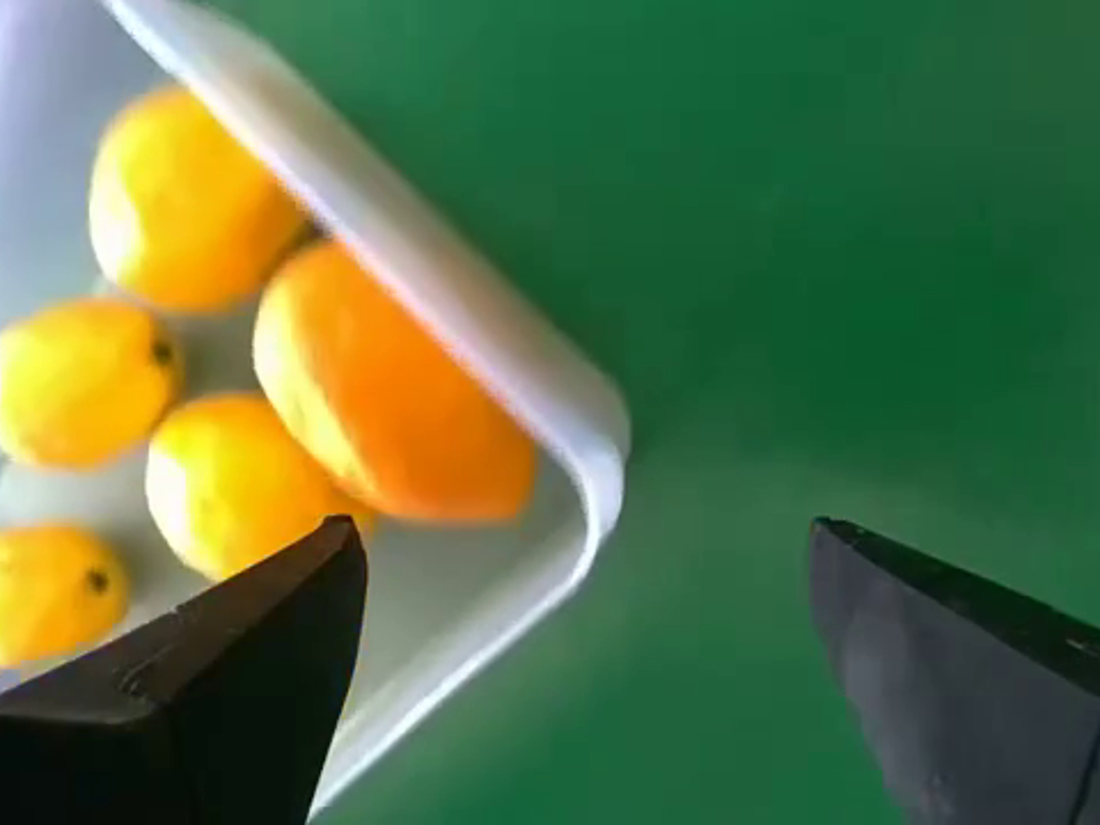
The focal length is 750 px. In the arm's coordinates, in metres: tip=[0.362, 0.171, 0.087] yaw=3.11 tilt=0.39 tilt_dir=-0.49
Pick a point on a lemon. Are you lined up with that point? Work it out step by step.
Lemon: pixel (35, 583)
Where the gripper would land: (681, 437)
Offset right in the image ≈ -0.194 m
Offset up in the image ≈ -0.052 m
Image right, in the arm's axes = (cos(yaw), sin(yaw)) = (cos(3.11), sin(3.11)) = (-1.000, 0.032)
Image up, in the arm's axes = (-sin(yaw), cos(yaw)) = (-0.032, -1.000)
Move = offset right × image right + offset up × image up = -0.194 × (-1.000, 0.032) + (-0.052) × (-0.032, -1.000) = (0.196, 0.046) m
Target = tip + move = (0.362, 0.171) + (0.196, 0.046) = (0.558, 0.217) m
Distance to move = √(0.196² + 0.046²) = 0.201 m
Lined up (within 0.02 m)? 0.201 ≥ 0.02, so no
